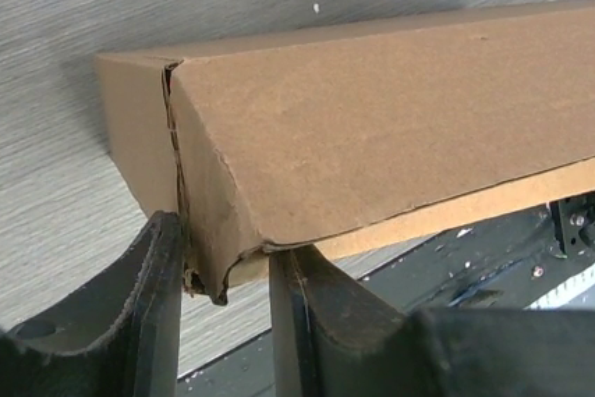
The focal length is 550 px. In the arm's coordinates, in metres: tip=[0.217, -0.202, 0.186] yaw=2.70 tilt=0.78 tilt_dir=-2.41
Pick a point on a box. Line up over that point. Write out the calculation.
Box: at (354, 138)
Where the gripper would land: (224, 226)
Error right in the image ≈ 0.024 m
Error up in the image ≈ 0.026 m
Image right, in the arm's axes = (cos(yaw), sin(yaw)) = (cos(2.70), sin(2.70)) = (-0.904, 0.427)
Image up, in the arm's axes = (-sin(yaw), cos(yaw)) = (-0.427, -0.904)
Move = error right · image right + error up · image up = 0.024 · (-0.904, 0.427) + 0.026 · (-0.427, -0.904) = (-0.033, -0.013) m
Target = tip + move = (0.217, -0.202) + (-0.033, -0.013) = (0.184, -0.215) m
Length of the move = √((-0.033)² + (-0.013)²) = 0.035 m
Already lined up (within 0.02 m)? 0.035 ≥ 0.02, so no
